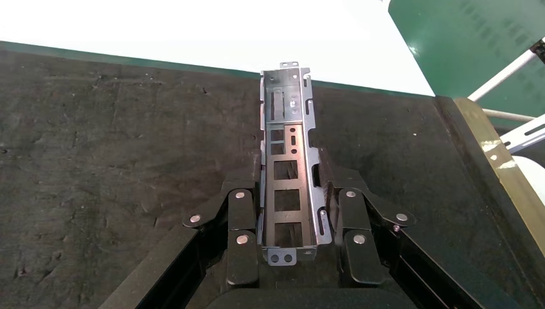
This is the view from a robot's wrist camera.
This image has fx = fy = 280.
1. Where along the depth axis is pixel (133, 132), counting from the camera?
around 19.0 centimetres
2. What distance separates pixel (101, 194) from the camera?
around 16.4 centimetres
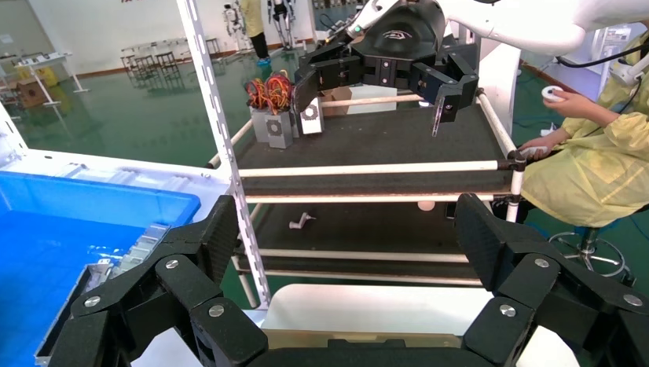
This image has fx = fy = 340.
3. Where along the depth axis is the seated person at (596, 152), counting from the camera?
around 109.6 centimetres
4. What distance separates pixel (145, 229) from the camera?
around 54.4 centimetres
